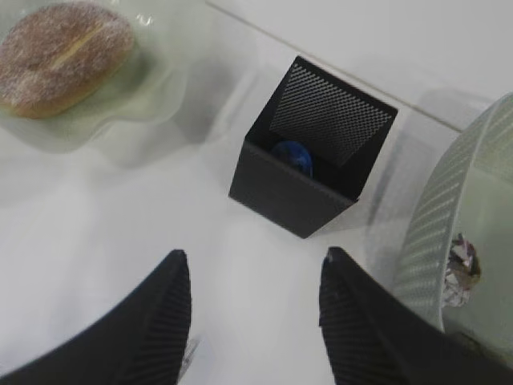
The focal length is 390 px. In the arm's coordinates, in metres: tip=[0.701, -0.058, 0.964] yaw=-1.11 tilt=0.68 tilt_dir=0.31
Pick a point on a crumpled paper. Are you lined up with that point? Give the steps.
Crumpled paper: at (462, 269)
Where the gripper would land, going straight down: (221, 269)
Error right in the picture ≈ 0.180 m
Error up in the picture ≈ -0.001 m
Picture right, in the arm's axes = (cos(yaw), sin(yaw)) = (cos(-1.11), sin(-1.11)) = (0.445, -0.896)
Picture up, in the arm's axes = (-sin(yaw), cos(yaw)) = (0.896, 0.445)
Move = error right × picture right + error up × picture up = 0.180 × (0.445, -0.896) + (-0.001) × (0.896, 0.445) = (0.079, -0.162) m
Target = tip + move = (0.701, -0.058) + (0.079, -0.162) = (0.780, -0.220) m
Length of the move = √(0.079² + (-0.162)²) = 0.180 m
Lined up (within 0.02 m)? 0.180 ≥ 0.02, so no
